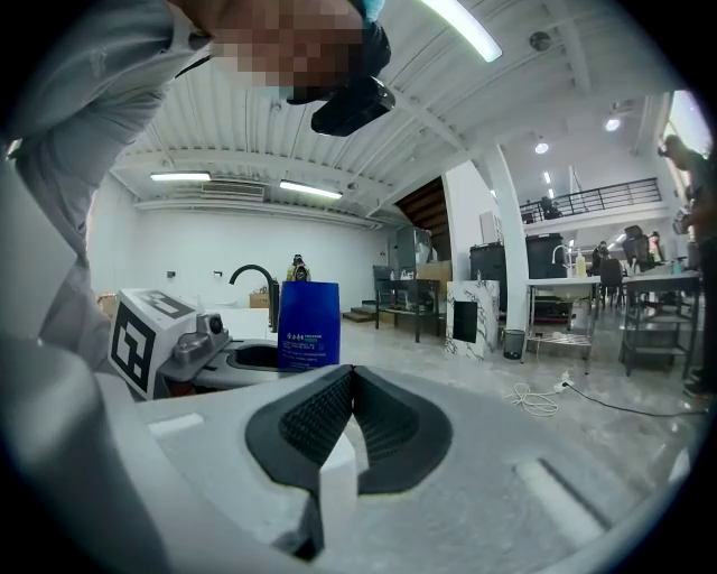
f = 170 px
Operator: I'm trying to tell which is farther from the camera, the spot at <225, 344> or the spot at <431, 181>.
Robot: Of the spot at <225, 344> and the spot at <431, 181>, the more distant from the viewpoint is the spot at <431, 181>.
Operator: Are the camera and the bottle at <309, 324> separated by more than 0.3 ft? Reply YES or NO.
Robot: YES
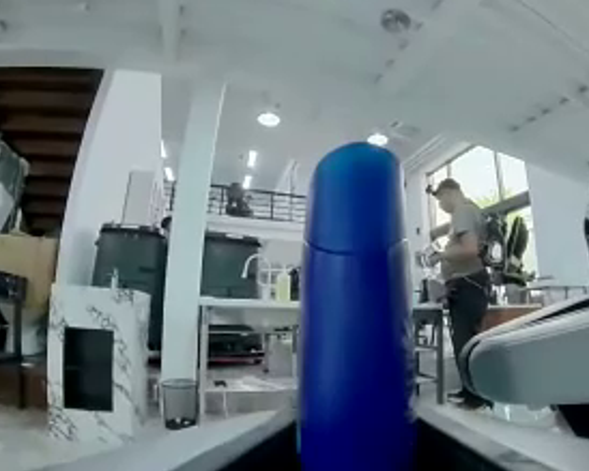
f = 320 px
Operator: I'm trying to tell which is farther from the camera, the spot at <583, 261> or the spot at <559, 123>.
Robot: Of the spot at <583, 261> and the spot at <559, 123>, the more distant from the viewpoint is the spot at <583, 261>.
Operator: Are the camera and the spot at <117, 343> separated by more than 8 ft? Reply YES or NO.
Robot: NO
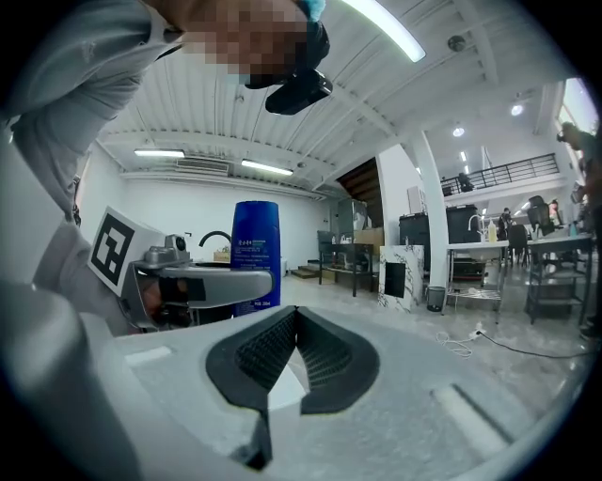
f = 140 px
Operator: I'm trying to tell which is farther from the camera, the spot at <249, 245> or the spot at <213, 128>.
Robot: Of the spot at <249, 245> and the spot at <213, 128>, the more distant from the viewpoint is the spot at <213, 128>.
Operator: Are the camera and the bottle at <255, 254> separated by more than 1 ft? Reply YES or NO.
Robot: NO
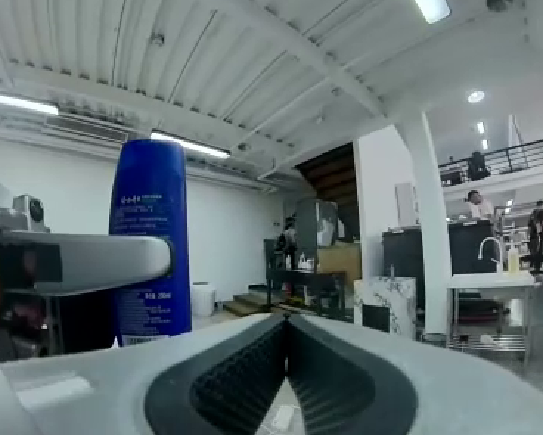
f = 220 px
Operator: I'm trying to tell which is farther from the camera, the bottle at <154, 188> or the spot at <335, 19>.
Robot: Of the bottle at <154, 188> and the spot at <335, 19>, the more distant from the viewpoint is the spot at <335, 19>.
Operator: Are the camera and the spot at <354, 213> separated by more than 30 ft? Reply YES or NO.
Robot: NO
